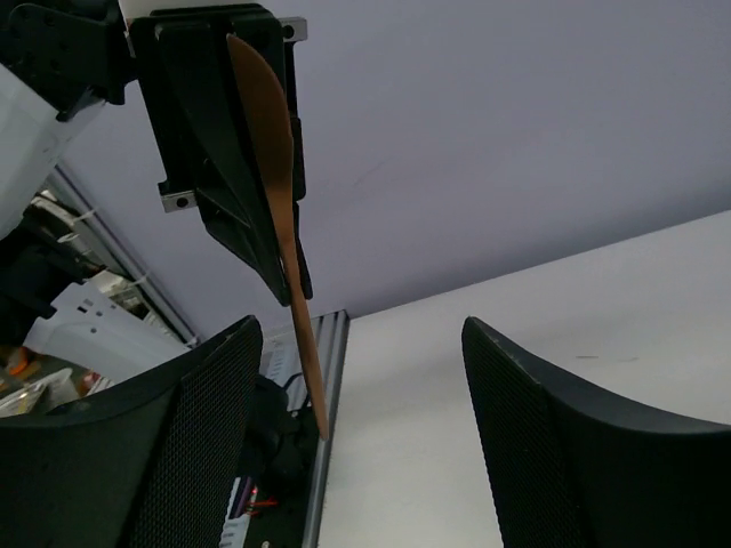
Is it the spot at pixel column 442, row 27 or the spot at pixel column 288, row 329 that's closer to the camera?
the spot at pixel column 442, row 27
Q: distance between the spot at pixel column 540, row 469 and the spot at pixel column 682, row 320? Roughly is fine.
53 centimetres
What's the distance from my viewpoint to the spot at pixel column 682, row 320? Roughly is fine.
50 centimetres
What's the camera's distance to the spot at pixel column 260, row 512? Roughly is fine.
52 centimetres
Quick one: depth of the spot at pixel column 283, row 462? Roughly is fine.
50 centimetres
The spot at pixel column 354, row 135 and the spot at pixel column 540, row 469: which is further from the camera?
the spot at pixel column 354, row 135
